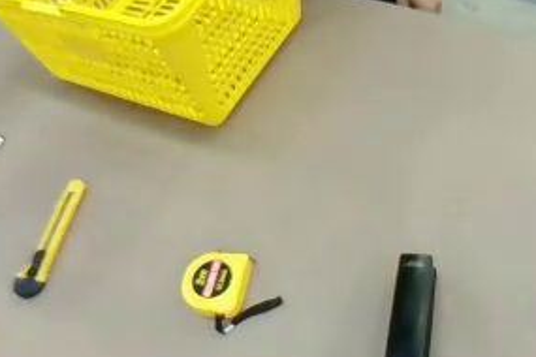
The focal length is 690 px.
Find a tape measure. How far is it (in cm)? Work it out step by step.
Position in the image: (215, 284)
Endpoints: (202, 256), (246, 318)
Size in pixels = √((246 − 202)² + (318 − 256)²) = 76 px
Actual size ≈ 7.1 cm
Depth = focal length × actual size ÷ size in pixels = 690 × 7.1 ÷ 76 = 64.5 cm
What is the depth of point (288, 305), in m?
0.61
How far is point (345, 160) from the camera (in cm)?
68.0
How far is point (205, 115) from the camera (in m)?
0.70
